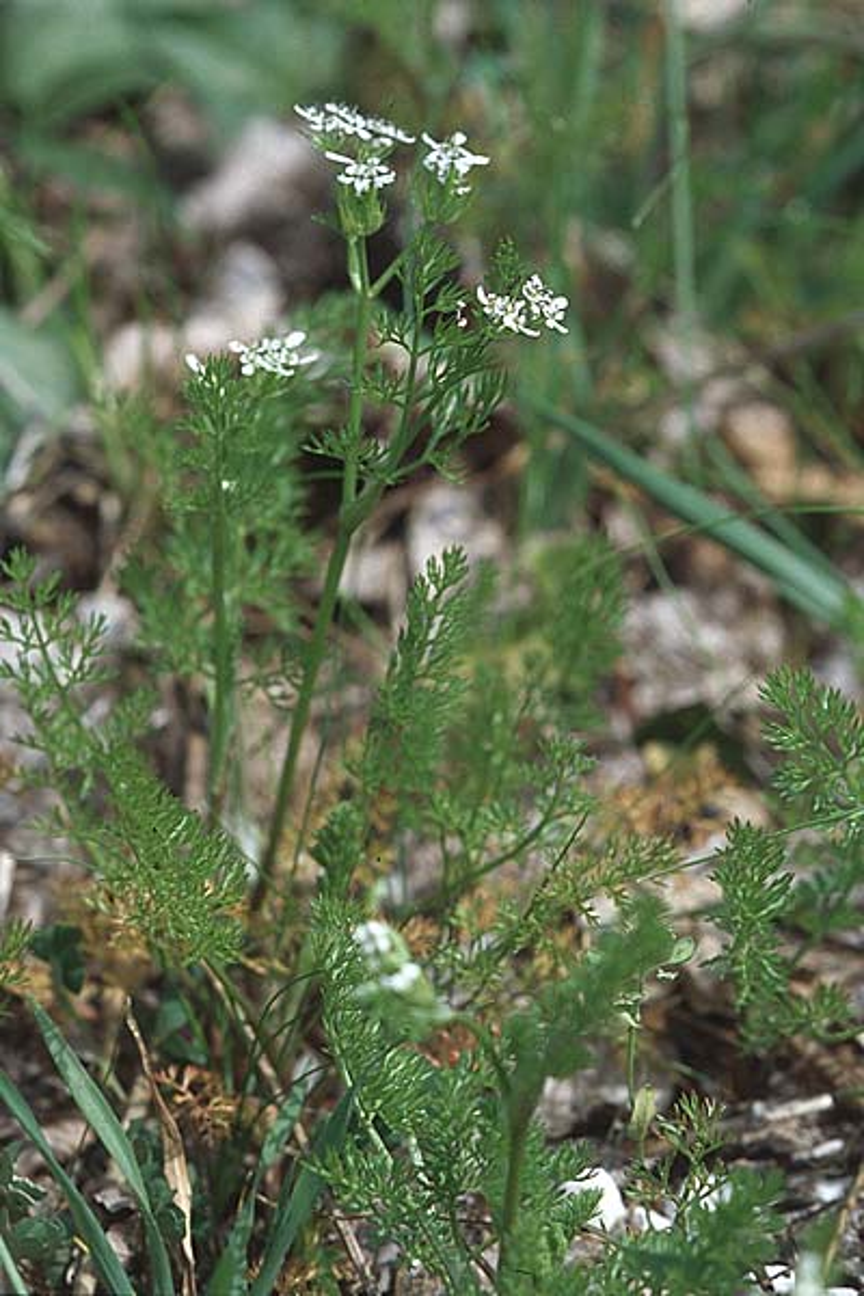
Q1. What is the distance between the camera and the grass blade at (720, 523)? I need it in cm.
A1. It's about 39.7 centimeters away.

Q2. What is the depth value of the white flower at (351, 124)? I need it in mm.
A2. Depth: 319 millimeters.

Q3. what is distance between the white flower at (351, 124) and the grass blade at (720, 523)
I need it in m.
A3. Somewhere around 0.111 meters.

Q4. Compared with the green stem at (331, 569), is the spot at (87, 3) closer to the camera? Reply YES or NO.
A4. NO

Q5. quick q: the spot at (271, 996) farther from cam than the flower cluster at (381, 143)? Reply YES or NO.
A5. YES

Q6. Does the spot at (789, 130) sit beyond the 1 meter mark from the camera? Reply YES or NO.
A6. NO

